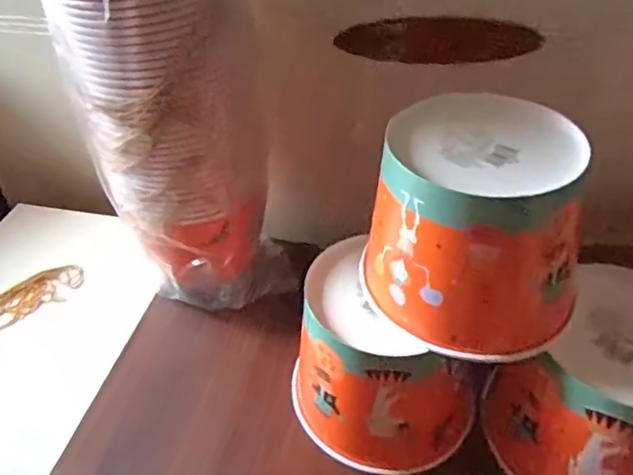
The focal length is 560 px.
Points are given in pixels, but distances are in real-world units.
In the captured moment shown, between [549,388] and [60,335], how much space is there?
0.53m

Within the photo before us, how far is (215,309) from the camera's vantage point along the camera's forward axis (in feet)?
2.12

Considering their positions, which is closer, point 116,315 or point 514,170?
point 514,170

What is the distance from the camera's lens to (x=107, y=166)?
54.7 centimetres

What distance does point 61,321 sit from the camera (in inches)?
26.81

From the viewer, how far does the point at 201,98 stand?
1.562ft

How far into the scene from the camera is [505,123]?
43.2 centimetres

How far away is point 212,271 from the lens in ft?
1.93

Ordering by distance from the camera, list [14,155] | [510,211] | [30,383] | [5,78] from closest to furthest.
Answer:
[510,211], [30,383], [5,78], [14,155]

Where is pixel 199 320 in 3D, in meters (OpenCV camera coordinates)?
(-0.135, 0.091, 0.650)

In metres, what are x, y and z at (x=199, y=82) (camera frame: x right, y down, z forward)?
(-0.101, -0.135, 0.465)

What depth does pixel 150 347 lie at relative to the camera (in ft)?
2.01

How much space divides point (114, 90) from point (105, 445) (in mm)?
320

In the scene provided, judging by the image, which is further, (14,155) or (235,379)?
(14,155)

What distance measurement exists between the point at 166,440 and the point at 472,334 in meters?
0.29

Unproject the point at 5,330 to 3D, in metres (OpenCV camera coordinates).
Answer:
(-0.362, 0.107, 0.640)

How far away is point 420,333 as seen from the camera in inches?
17.30

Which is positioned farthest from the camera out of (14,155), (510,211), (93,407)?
(14,155)

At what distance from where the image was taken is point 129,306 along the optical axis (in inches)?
28.49

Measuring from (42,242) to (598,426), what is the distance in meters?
0.63

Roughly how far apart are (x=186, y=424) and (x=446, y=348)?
25.6cm

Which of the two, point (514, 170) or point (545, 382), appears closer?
point (514, 170)

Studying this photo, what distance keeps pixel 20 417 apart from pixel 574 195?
0.64m
